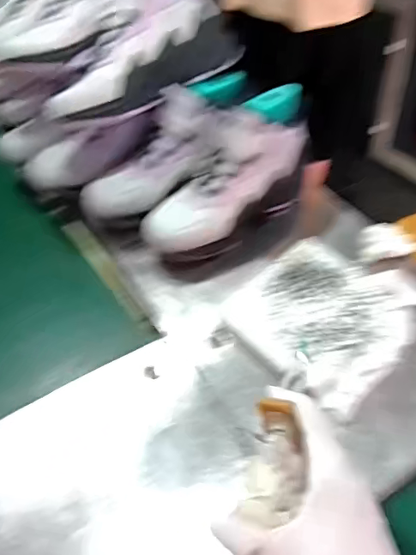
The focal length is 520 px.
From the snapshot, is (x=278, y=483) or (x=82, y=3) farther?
(x=82, y=3)

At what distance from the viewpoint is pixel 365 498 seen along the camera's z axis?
0.32m

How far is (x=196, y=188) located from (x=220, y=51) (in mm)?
190

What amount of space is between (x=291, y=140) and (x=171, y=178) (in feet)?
0.50

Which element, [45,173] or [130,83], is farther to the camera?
[45,173]

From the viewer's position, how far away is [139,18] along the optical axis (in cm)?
59.5

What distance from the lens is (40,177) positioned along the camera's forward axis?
2.200 ft

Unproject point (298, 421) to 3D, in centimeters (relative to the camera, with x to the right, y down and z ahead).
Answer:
(6.0, 9.5, 34.6)

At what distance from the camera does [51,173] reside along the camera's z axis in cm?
67.3

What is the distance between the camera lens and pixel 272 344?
20.26 inches

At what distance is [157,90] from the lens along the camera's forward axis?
600 mm

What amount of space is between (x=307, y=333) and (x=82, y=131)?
0.40 meters

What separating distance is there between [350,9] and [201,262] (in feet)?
2.67

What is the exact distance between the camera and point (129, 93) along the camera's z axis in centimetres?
58.3

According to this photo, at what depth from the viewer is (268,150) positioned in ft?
1.94

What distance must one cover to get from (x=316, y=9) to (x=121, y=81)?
0.66 m

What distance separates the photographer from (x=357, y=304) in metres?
0.53

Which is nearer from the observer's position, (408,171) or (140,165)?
(140,165)

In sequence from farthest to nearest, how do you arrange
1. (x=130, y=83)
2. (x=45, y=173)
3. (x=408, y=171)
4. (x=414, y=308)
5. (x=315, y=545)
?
(x=408, y=171) → (x=45, y=173) → (x=130, y=83) → (x=414, y=308) → (x=315, y=545)

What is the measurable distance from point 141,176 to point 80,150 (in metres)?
0.11

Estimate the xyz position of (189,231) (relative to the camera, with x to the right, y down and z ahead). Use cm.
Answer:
(-2.1, -5.3, 58.6)

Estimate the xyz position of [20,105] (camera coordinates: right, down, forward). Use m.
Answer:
(-0.298, -0.273, 0.809)

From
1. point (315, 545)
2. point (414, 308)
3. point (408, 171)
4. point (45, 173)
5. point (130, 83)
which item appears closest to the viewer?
point (315, 545)
